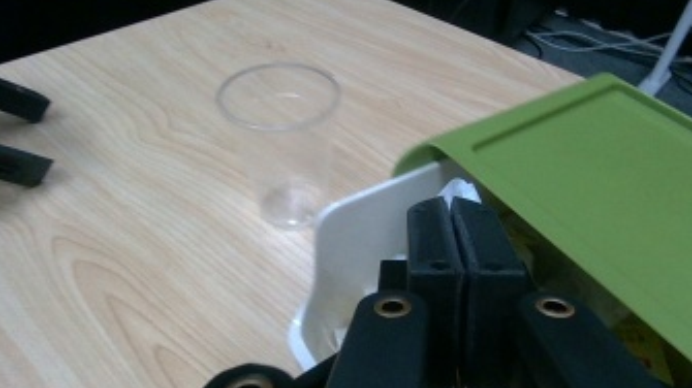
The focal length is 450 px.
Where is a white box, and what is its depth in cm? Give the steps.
Pixel: (364, 225)
Edge pixels: (287, 337), (409, 172)
Apparent span = √((409 - 287)² + (337 - 172)²) = 205 px
Real span ≈ 9.0 cm
Distance = focal length × real span / apparent span = 450 × 9.0 / 205 = 19.8 cm
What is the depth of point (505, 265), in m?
0.08
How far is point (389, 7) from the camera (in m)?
0.59
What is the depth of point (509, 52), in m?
0.52
